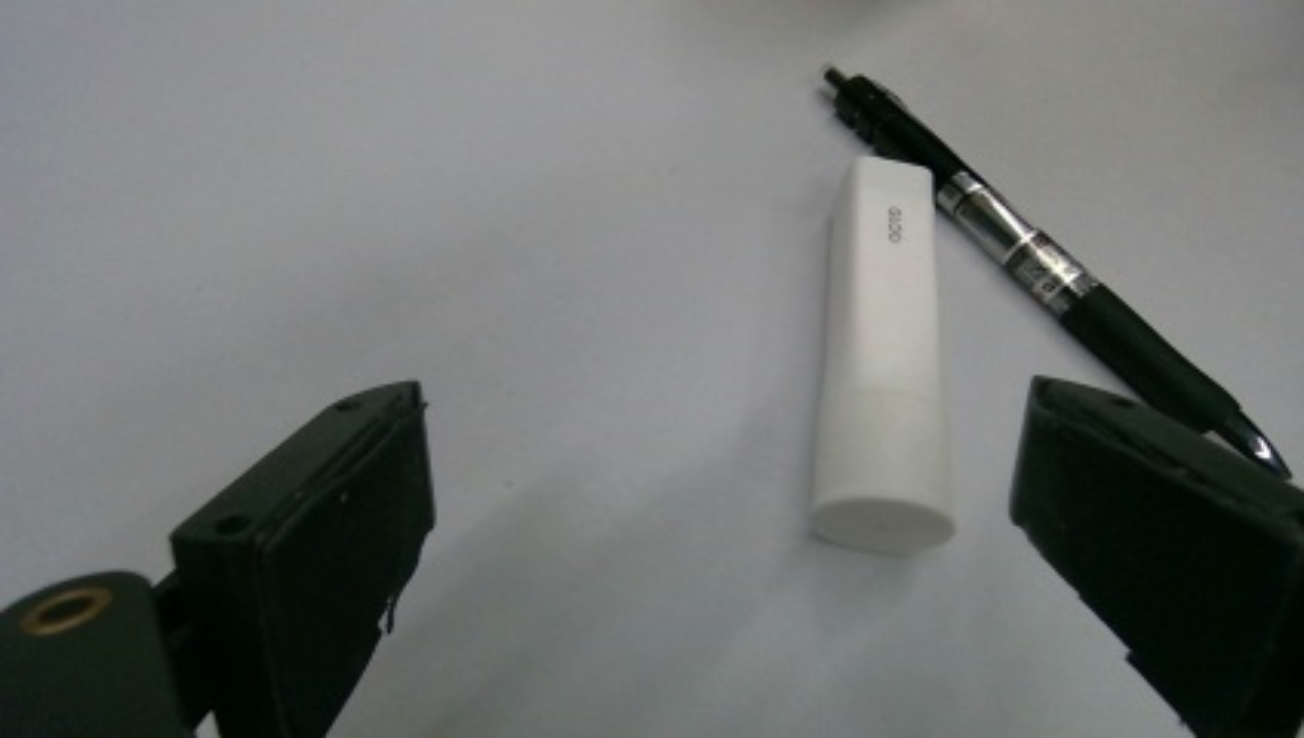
Width of the tube please. [millimeters] Digits only. 21
Depth comparison between the pen and the tube: which is farther? pen
What distance separates the pen at [1062, 278] from the tube at [884, 370] in millimeters? Digits only. 68
